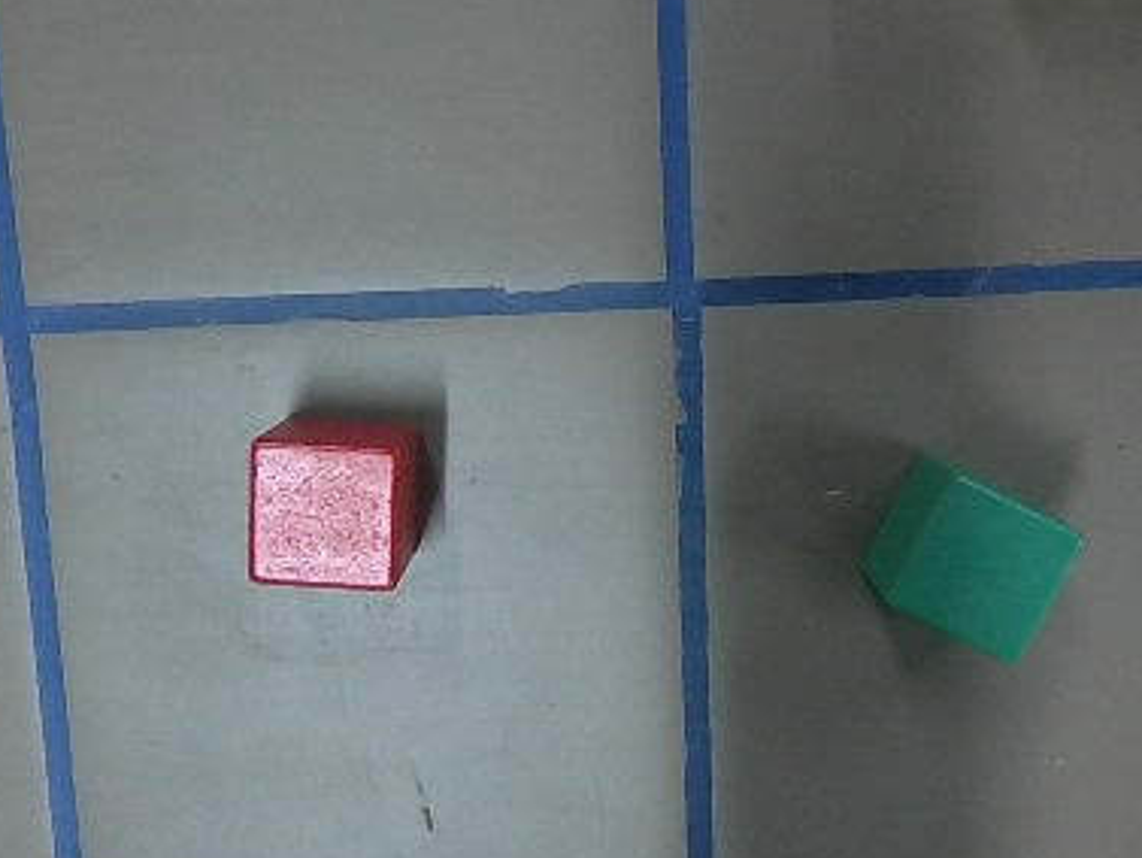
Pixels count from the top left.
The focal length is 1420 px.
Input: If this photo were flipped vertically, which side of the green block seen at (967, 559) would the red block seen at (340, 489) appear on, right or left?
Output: left
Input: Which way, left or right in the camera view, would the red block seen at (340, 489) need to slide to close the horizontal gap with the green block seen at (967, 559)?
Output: right
